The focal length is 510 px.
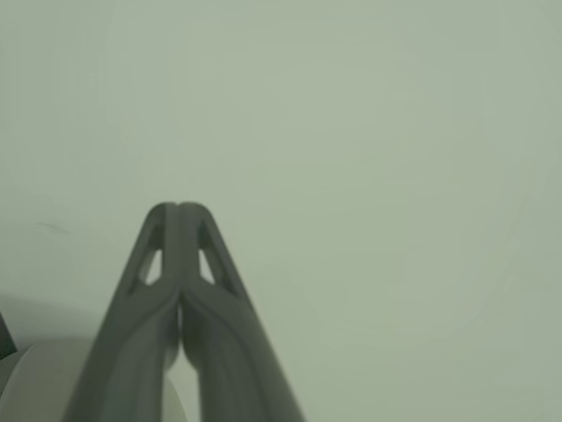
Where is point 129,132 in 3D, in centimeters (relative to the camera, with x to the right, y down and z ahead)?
(-18.7, -9.6, 61.8)

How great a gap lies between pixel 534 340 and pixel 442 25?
0.480 metres

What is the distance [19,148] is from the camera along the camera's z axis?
0.624m

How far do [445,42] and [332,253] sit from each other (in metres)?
0.305

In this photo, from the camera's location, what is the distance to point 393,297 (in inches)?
30.40

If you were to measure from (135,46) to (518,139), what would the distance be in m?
0.449

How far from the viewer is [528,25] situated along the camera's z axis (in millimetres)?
555

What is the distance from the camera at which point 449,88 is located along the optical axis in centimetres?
59.8

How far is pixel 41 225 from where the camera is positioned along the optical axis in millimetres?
694

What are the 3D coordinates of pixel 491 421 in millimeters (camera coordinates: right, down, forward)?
(325, 328, 913)

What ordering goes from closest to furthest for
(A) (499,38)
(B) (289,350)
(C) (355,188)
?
(A) (499,38)
(C) (355,188)
(B) (289,350)

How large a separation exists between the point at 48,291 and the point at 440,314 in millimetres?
575

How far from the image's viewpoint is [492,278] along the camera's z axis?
2.445 feet

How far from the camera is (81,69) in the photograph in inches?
22.37

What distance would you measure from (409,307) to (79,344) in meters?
0.485

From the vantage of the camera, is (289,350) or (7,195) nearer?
(7,195)

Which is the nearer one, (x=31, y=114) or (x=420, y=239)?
(x=31, y=114)

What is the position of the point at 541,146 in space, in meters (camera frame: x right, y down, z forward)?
(0.292, -0.076, 0.633)

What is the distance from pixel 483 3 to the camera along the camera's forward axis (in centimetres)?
54.4

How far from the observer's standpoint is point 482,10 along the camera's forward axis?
547mm

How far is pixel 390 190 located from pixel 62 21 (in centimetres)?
44.6

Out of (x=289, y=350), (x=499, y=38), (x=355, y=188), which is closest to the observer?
(x=499, y=38)
